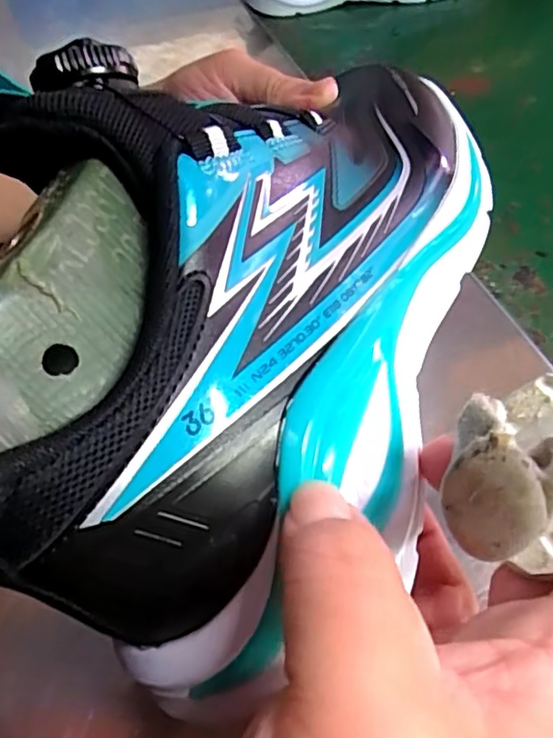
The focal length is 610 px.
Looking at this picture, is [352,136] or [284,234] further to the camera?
[352,136]

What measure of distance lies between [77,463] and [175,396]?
2.3 centimetres

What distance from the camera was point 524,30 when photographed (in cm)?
62.5

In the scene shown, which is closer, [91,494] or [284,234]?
[91,494]

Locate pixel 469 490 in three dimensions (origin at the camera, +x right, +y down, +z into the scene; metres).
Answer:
(0.038, 0.023, 0.119)

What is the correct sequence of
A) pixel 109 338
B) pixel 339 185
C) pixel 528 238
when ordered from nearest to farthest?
pixel 109 338 < pixel 339 185 < pixel 528 238

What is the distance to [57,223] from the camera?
0.135 meters

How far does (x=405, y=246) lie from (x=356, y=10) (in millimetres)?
483

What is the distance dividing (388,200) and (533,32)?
0.600 metres

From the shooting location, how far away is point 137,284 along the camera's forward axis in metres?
0.143

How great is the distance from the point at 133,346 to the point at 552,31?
0.712 metres

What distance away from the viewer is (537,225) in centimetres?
33.7

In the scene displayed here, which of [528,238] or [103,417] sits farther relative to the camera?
[528,238]

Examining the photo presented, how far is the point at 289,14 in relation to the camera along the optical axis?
1.793 ft

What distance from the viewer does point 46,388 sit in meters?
0.129

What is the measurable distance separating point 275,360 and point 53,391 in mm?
50

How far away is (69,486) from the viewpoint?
0.124 metres

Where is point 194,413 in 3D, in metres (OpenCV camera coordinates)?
(-0.018, 0.009, 0.135)

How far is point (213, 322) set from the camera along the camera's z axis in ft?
0.467

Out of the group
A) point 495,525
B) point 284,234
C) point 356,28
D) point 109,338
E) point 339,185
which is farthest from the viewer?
point 356,28

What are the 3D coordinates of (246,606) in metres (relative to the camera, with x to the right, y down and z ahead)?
(-0.006, 0.052, 0.141)

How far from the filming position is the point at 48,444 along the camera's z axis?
0.402 ft

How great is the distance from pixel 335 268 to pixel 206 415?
58 millimetres
